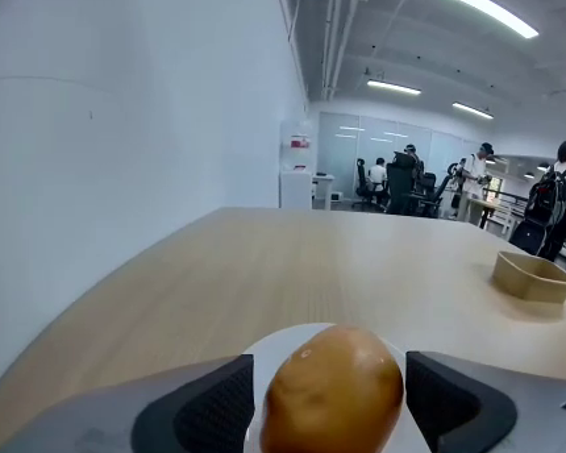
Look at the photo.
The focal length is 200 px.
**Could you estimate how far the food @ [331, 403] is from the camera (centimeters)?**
5.2cm from the camera.

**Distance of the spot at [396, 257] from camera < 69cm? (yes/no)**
yes

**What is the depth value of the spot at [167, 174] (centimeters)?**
44.5cm or so.

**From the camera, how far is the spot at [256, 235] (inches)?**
Roughly 17.0in from the viewpoint.

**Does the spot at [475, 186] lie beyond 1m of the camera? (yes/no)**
yes

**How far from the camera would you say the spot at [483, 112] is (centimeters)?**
It's about 305.7cm away.

